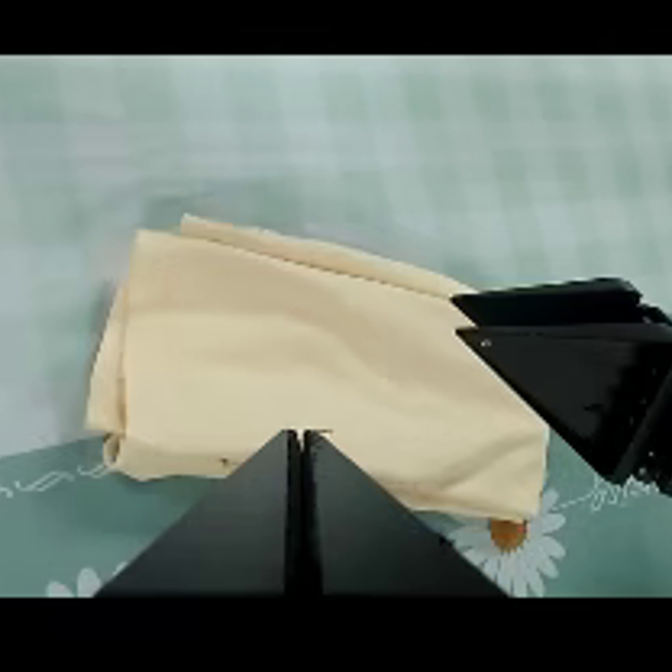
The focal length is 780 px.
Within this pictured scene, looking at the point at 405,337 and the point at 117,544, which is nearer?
the point at 117,544

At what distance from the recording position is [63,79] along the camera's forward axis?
0.460 metres

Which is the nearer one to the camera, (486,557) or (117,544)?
(117,544)

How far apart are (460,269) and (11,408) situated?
34.0 cm

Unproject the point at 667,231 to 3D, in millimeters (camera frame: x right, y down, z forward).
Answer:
(311, -99, 740)

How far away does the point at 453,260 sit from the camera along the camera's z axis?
1.958ft

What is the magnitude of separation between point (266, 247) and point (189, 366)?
0.100 metres

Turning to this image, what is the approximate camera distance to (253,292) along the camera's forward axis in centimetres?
49.3

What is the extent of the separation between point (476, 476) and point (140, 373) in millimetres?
247

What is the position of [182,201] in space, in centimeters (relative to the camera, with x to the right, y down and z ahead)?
(-9.7, -8.5, 48.6)

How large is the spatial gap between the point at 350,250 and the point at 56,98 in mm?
214

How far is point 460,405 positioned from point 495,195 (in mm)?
186

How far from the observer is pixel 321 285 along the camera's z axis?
0.529 m

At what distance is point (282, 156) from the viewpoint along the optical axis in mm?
531

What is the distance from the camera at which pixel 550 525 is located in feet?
1.984

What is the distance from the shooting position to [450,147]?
2.017 feet

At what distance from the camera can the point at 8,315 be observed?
0.419 metres

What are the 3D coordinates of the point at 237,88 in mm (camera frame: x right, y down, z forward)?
(-66, -167, 522)

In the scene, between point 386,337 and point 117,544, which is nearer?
point 117,544

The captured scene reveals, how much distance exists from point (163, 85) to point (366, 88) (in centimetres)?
16.1

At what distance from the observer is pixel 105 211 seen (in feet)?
1.503
